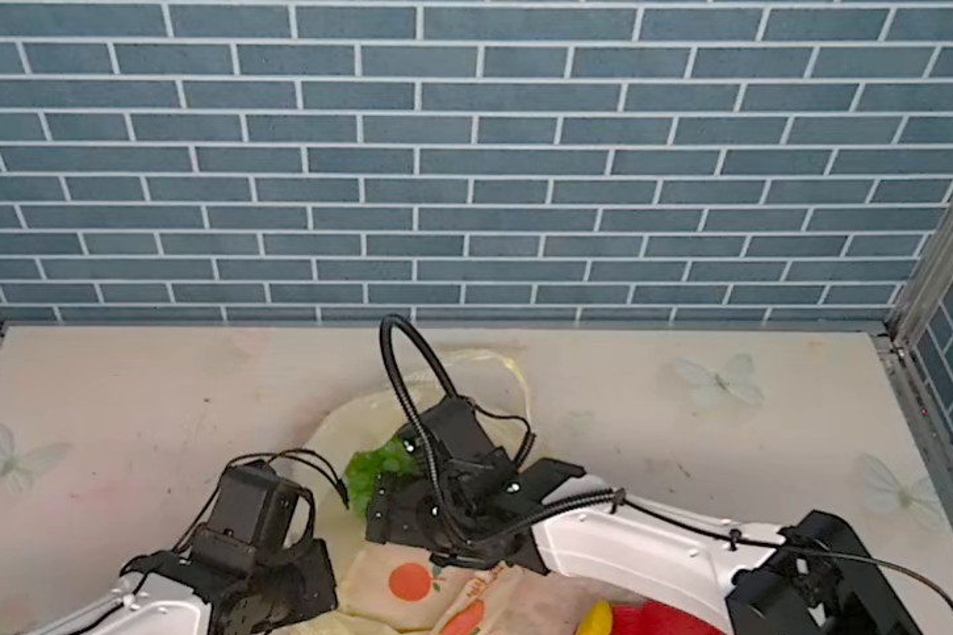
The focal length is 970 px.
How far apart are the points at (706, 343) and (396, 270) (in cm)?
40.3
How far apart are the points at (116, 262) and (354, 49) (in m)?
0.416
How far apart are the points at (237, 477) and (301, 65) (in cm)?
48.2
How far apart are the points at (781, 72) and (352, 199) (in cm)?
47.8
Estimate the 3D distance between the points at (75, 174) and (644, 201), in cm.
65.4
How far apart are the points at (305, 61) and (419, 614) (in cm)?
57.5
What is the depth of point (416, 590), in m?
0.992
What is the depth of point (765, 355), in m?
1.229
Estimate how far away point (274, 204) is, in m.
1.123
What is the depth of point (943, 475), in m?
1.133
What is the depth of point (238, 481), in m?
0.734
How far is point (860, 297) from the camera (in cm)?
124.7
